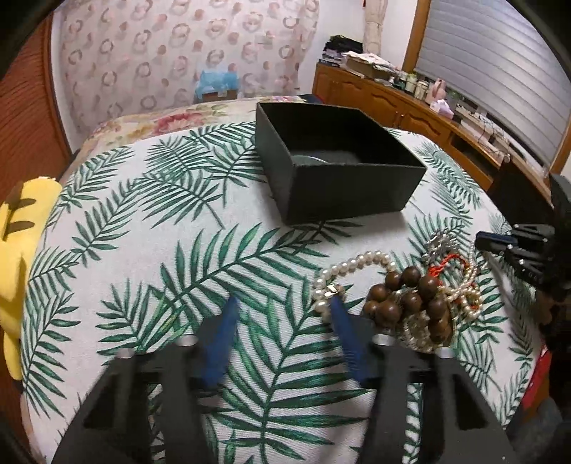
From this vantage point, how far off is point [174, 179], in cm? 19.1 centimeters.
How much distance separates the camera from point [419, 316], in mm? 106 millimeters.
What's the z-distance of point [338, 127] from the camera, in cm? 23.5 centimeters.
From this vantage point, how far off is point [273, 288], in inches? 5.4 inches.
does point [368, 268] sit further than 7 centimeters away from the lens Yes.
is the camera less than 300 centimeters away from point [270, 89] Yes.
